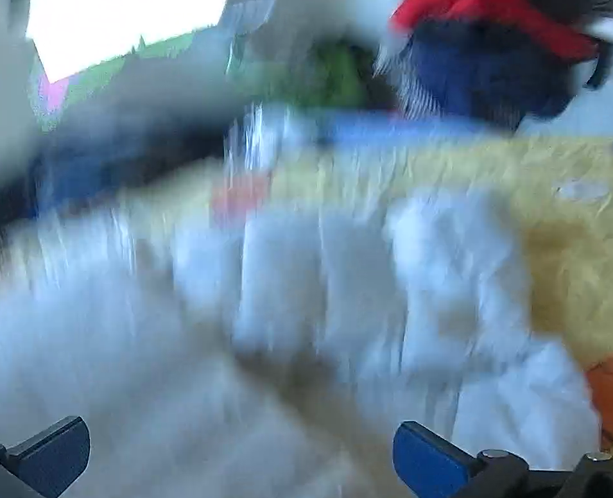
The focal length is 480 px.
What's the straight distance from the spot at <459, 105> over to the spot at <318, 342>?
The Euclidean distance from the spot at <459, 105> to the spot at <318, 342> measures 50.1 in.
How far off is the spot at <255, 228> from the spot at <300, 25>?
The 3D distance between the spot at <300, 25> and the spot at <255, 228> comes to 101.7 in.
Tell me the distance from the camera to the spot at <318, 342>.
From the viewpoint of this photo, the spot at <318, 342> is 10.6 in away.
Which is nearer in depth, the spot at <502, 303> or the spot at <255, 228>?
Comparing the spot at <502, 303> and the spot at <255, 228>, the smaller distance from the camera belongs to the spot at <502, 303>.
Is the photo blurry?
Yes, the photo is blurry.
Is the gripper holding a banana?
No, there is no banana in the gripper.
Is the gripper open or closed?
It is open.
